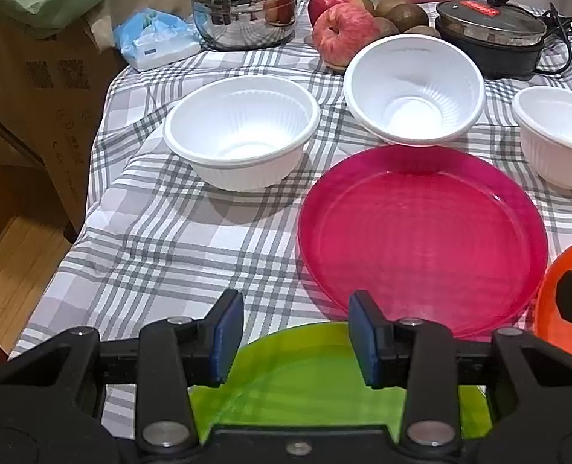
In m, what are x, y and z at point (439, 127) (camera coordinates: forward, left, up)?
(0.434, -0.157, 0.106)

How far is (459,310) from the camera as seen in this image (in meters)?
0.297

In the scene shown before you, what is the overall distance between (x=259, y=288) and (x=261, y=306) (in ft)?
0.051

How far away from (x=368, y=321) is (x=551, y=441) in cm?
6.4

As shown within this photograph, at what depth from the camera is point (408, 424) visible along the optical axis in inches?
2.52

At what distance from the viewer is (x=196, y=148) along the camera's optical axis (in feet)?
1.293

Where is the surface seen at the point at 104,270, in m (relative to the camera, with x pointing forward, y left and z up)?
(0.350, 0.149, -0.033)

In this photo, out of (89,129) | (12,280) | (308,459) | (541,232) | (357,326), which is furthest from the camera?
(12,280)

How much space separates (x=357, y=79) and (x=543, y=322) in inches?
11.00

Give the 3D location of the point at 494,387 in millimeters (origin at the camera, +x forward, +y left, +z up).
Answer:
(86, -45, -35)

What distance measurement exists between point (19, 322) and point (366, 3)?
1.089 metres

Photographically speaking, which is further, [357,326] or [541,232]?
[541,232]

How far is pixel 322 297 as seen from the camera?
319 millimetres

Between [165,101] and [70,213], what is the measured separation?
0.689 meters

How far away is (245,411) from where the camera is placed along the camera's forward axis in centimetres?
26.5

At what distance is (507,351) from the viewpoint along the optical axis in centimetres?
8.4

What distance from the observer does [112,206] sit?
1.309 ft

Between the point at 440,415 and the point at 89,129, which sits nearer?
the point at 440,415

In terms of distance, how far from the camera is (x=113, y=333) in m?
0.312

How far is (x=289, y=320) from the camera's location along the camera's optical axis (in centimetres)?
30.9

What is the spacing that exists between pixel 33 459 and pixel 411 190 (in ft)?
1.202

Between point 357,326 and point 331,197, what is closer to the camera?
point 357,326

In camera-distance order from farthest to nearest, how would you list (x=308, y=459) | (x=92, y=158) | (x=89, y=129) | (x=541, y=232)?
(x=89, y=129) > (x=92, y=158) > (x=541, y=232) > (x=308, y=459)
